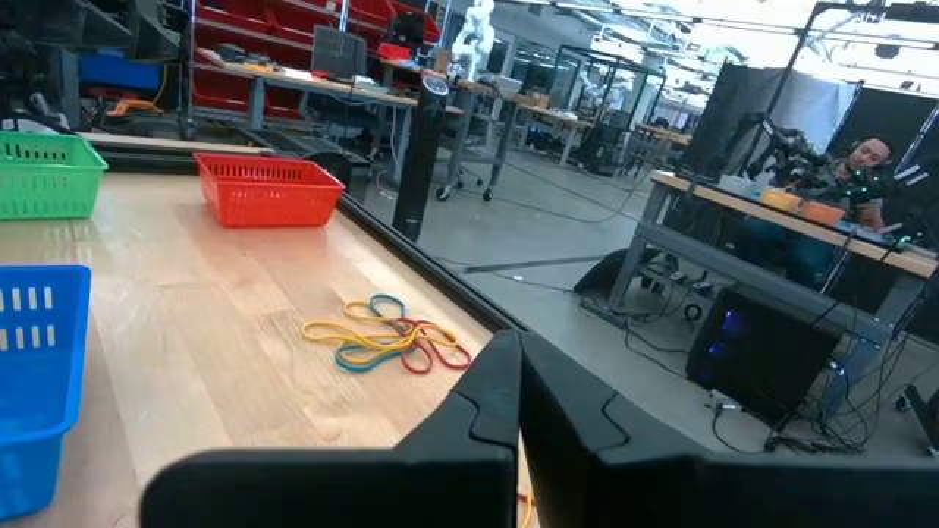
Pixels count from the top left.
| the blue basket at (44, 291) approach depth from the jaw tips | 16 cm. |
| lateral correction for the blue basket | Left. |
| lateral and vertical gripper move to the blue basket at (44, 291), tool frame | Left 26 cm, down 6 cm. |
